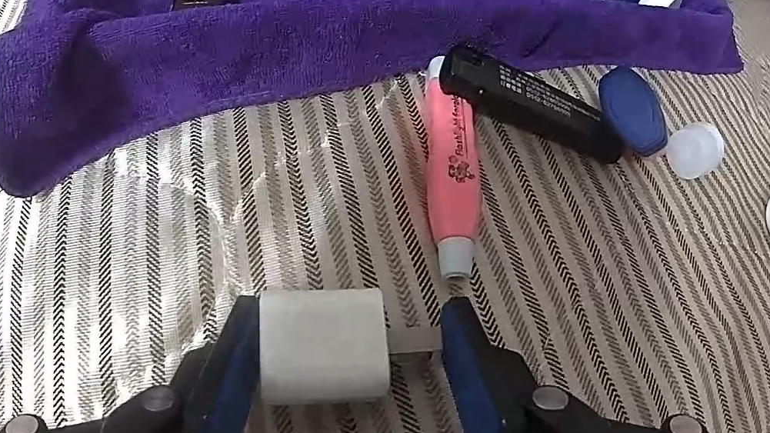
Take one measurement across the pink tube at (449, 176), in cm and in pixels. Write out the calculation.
Actual span ≈ 1.7 cm
Opposite edges: (425, 177), (478, 176)
Apparent span = √((478 − 425)² + (177 − 176)²) = 53 px
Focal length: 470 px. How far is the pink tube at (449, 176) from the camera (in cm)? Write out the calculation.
Depth = focal length × actual span ÷ apparent span = 470 × 1.7 ÷ 53 = 15.1 cm
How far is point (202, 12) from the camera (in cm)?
13.4
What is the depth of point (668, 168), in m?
0.174
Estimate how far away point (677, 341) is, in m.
0.130
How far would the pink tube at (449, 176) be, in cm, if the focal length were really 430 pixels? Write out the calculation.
Depth = focal length × actual span ÷ apparent span = 430 × 1.7 ÷ 53 = 13.8 cm
